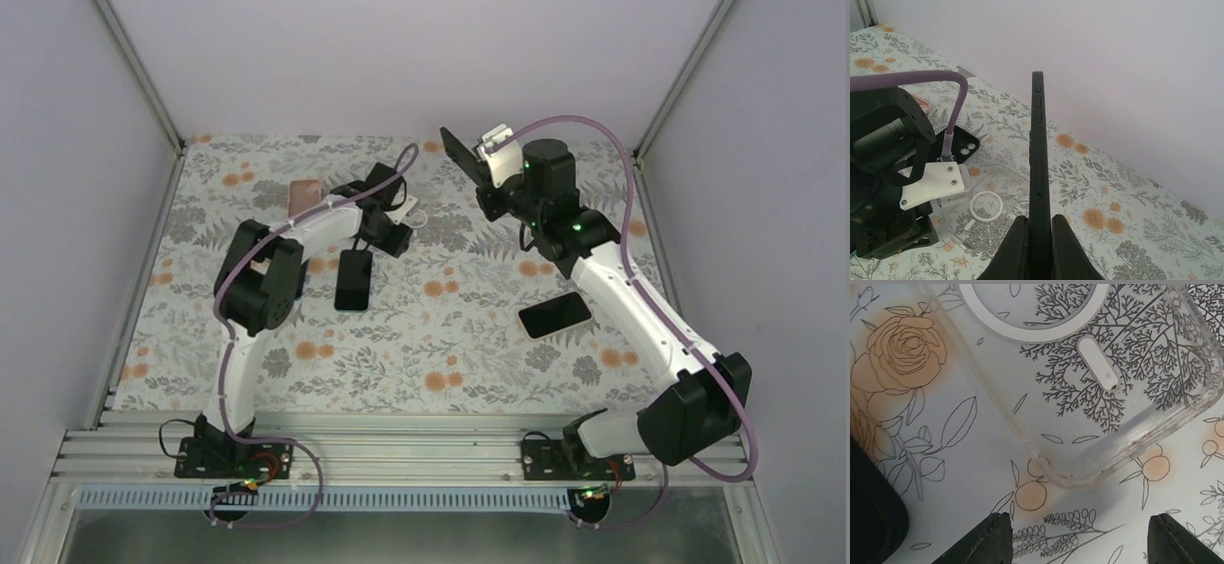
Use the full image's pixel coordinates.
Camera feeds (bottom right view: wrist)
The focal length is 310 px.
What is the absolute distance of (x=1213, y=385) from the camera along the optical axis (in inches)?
4.33

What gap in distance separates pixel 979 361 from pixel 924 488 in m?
0.05

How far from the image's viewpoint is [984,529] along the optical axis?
81 mm

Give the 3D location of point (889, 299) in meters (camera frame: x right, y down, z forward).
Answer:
(-0.051, -0.044, 0.114)

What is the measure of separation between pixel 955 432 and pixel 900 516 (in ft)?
0.11

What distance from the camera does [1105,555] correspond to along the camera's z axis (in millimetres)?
113

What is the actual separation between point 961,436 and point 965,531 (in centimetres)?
3.4

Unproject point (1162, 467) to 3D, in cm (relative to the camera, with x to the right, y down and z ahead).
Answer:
(4.7, 1.6, 11.2)

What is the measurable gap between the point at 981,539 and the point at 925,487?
0.05 metres

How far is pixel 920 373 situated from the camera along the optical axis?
114mm

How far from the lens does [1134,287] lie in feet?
0.36

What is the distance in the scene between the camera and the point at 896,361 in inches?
4.51

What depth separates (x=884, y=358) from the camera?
0.376ft

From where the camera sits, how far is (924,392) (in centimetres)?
11.4
